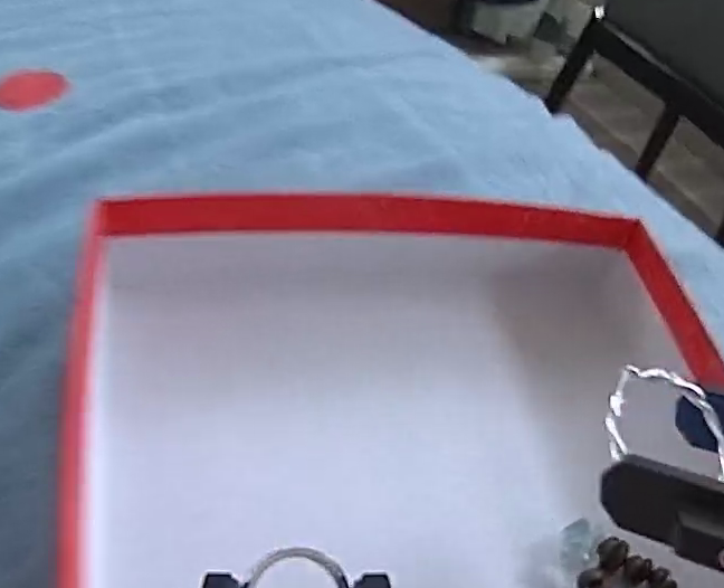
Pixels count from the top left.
Measure how far the spot at [370, 88] and the spot at [43, 341] are from each other. Answer in cm. Leave out the unit.
23.8
What's the spatial distance between the spot at [513, 20] and the spot at [162, 553]? Answer in cm. Leave out the unit.
182.8
Depth comparison between the spot at [326, 489] and the spot at [513, 20]: which is farther?
spot at [513, 20]
Could you work out the distance between the spot at [279, 576] and the spot at [98, 370]? Answer in cm. Leave out the unit.
8.1
Along the viewing direction, how far away is the spot at [43, 341]? Answer in cm. Leave out the unit.
21.2
